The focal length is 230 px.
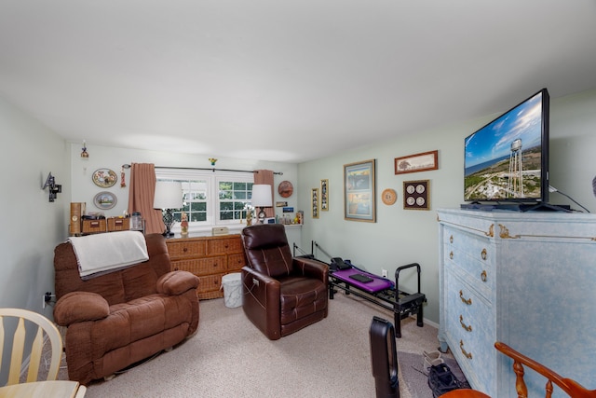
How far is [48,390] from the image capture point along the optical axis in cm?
96

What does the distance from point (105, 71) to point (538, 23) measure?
91.7 inches

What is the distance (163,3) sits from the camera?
0.93 metres

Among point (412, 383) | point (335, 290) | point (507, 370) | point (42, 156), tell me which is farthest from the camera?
point (335, 290)

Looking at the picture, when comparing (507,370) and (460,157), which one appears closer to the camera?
(507,370)

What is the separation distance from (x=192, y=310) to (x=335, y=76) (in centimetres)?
247

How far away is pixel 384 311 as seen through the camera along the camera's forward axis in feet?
9.37

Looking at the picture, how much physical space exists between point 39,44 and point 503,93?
296 cm

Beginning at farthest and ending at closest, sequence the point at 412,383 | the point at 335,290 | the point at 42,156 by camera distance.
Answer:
1. the point at 335,290
2. the point at 42,156
3. the point at 412,383

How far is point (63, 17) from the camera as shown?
100 cm

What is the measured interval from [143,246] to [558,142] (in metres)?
3.97

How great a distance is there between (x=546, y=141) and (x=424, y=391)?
186 cm

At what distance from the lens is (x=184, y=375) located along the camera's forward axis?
1.87 meters

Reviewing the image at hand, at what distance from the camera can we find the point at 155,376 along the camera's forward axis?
6.13ft

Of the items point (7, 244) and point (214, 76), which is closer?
point (214, 76)

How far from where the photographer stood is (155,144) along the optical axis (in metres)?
3.20

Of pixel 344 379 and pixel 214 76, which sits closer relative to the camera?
pixel 214 76

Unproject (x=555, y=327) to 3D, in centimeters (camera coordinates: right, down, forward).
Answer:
(135, 67, 119)

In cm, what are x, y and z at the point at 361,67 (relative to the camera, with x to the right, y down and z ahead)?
(39, -80, 139)

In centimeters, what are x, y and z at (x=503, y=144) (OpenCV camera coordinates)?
(143, -38, 158)

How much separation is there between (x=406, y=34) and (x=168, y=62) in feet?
4.30

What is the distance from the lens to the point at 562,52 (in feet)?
4.14

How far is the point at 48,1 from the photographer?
36.2 inches
